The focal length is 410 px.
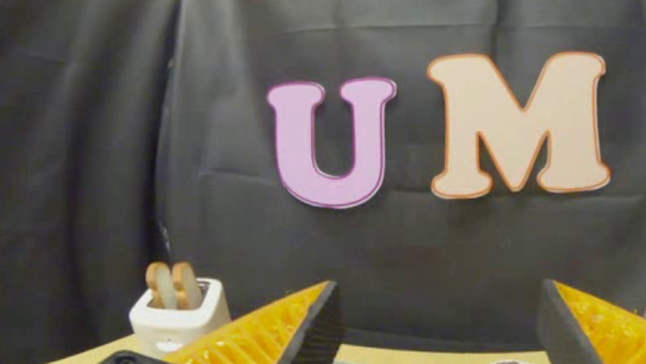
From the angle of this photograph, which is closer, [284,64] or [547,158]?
[547,158]

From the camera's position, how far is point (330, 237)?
2.836 ft

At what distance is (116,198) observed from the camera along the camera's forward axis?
0.97 m

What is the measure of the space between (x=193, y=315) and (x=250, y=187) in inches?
17.38

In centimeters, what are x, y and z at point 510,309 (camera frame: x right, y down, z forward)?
(34.6, 30.1, 71.4)

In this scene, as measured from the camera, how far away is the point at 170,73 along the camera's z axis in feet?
3.40

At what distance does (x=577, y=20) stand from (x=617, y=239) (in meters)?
0.51

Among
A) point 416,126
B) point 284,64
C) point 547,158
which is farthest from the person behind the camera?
point 284,64

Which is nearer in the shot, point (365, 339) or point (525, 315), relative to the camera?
point (525, 315)

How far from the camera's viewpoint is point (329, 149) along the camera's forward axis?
33.63 inches

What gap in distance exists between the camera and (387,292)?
32.26 inches

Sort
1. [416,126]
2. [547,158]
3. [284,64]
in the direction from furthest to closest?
[284,64], [416,126], [547,158]

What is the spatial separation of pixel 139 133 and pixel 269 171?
1.302 ft

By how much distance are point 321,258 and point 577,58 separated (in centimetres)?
70.6

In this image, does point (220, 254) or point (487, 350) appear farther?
point (220, 254)

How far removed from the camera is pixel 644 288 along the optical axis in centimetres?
59.0

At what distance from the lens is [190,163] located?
3.292ft

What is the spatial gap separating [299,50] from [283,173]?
311 mm

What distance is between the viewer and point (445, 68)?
74.4 cm

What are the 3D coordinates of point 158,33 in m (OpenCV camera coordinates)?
(-0.490, -0.435, 1.011)

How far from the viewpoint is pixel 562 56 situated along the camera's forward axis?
2.105 feet

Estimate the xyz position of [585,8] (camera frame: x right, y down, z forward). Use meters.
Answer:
(0.501, -0.396, 0.617)

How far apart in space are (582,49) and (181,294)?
0.88 meters
